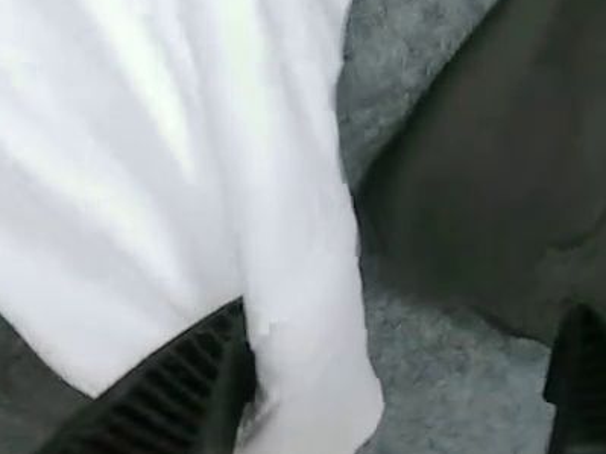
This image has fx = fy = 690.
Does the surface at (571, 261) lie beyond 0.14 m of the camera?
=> yes
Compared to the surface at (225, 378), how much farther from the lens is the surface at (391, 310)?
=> Around 0.21 m, I think.
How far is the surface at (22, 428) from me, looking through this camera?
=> It's 0.27 m away.
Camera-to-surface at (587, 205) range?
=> About 0.31 m.
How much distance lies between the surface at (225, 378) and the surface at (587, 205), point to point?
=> Looks like 0.25 m.
